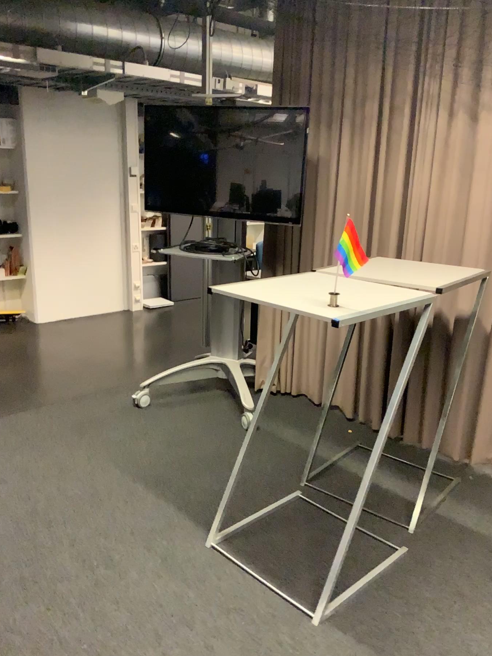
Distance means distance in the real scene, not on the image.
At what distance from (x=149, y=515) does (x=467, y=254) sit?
2.00 m

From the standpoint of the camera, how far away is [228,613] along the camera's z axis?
2042 mm

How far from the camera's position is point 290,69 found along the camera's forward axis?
3551 mm

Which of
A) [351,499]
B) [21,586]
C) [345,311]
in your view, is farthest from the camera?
[351,499]

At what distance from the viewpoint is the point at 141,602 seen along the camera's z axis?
2079 mm

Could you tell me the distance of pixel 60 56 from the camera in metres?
3.84

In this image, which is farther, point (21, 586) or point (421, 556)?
point (421, 556)

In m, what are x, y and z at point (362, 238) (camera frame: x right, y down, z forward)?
(0.69, -0.53, 3.42)

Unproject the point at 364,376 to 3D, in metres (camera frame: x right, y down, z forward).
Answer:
(0.69, 0.29, 3.37)

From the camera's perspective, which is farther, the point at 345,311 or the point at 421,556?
the point at 421,556

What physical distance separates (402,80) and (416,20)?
28 centimetres

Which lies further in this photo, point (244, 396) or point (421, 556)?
point (244, 396)

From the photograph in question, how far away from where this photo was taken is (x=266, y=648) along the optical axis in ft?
6.25

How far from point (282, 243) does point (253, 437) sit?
1.26 meters

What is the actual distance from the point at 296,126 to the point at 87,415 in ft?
7.04

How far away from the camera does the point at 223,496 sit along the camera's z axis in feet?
8.19

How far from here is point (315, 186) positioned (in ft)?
12.1

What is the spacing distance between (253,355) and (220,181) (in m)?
1.20

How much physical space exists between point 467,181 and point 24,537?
2.62 m

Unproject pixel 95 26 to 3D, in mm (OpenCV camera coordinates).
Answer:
(-1063, -2129, 4087)

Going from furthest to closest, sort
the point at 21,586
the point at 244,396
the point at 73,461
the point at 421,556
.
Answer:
the point at 244,396 > the point at 73,461 > the point at 421,556 > the point at 21,586

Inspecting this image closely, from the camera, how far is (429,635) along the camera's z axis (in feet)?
6.43

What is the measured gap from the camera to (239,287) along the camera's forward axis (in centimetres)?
209
